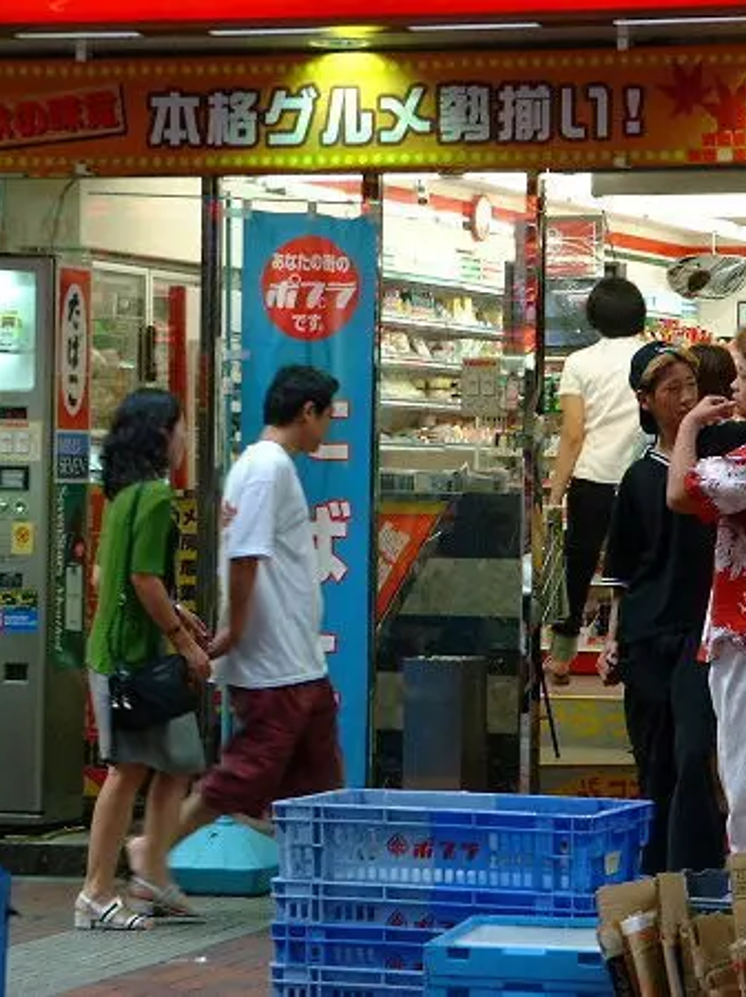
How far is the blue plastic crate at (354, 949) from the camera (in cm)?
600.0
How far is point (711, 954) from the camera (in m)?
5.238
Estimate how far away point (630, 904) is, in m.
5.234
